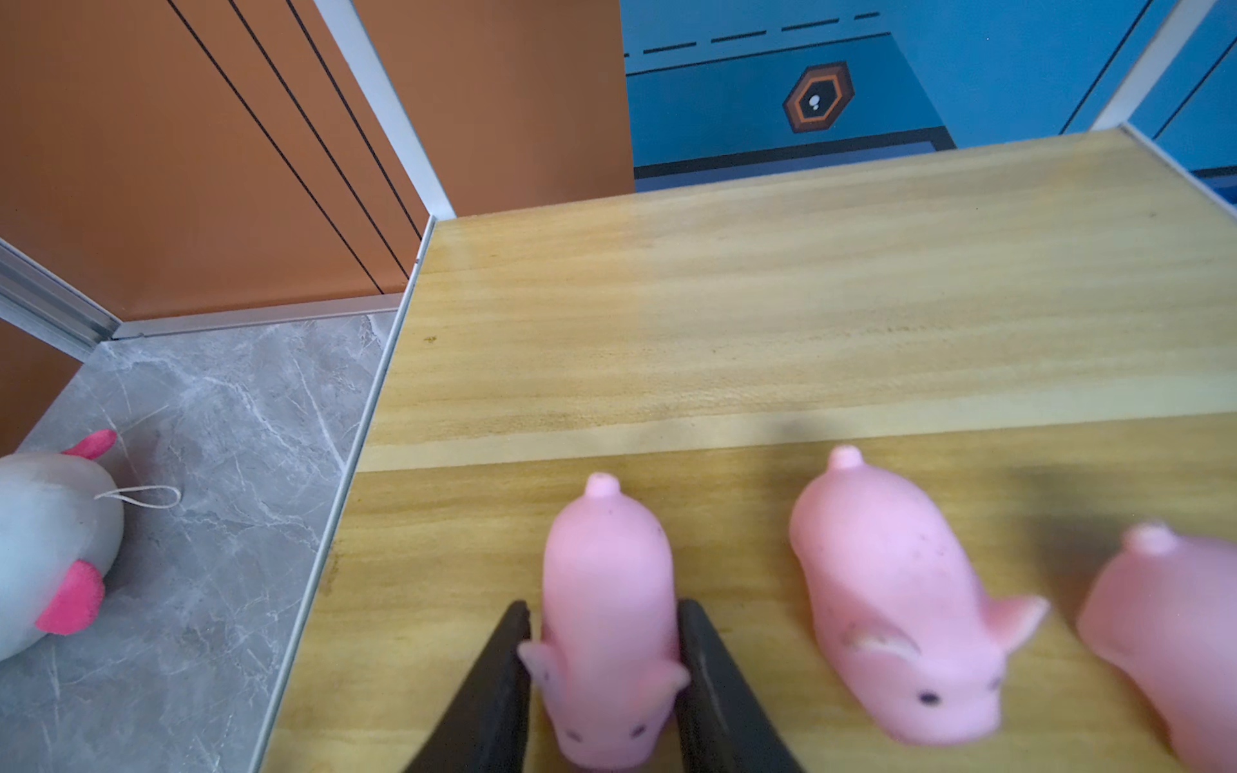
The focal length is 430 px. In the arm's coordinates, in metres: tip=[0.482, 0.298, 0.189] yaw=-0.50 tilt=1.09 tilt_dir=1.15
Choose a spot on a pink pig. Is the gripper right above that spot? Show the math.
Pink pig: at (605, 555)
Spot straight below the gripper: (607, 624)
Offset right in the picture ≈ 0.002 m
Offset up in the picture ≈ 0.009 m
Picture right, in the arm's axes = (cos(yaw), sin(yaw)) = (cos(-0.50), sin(-0.50)) = (0.878, -0.479)
Picture up, in the arm's axes = (-sin(yaw), cos(yaw)) = (0.479, 0.878)
Move = offset right * picture right + offset up * picture up = 0.002 * (0.878, -0.479) + 0.009 * (0.479, 0.878) = (0.006, 0.007) m
New position = tip + move = (0.482, 0.298) + (0.006, 0.007) = (0.488, 0.305) m
Length of the move = sqrt(0.006^2 + 0.007^2) = 0.009 m
Lined up (within 0.02 m)? 0.009 < 0.02, so yes
